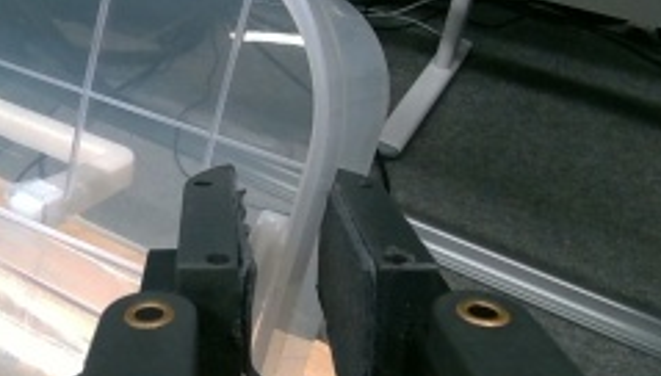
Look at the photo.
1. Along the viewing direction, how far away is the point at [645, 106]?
1591 millimeters.
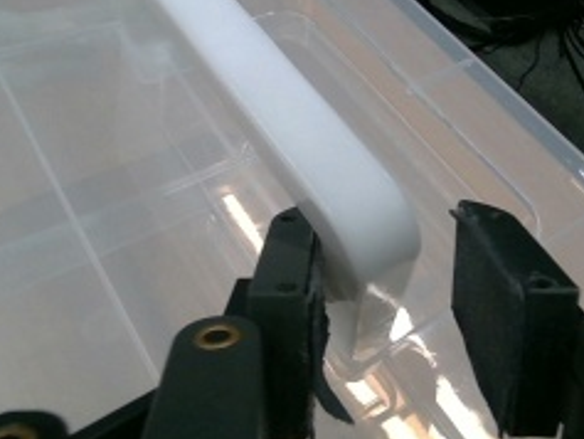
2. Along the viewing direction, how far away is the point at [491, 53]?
1527 millimeters.
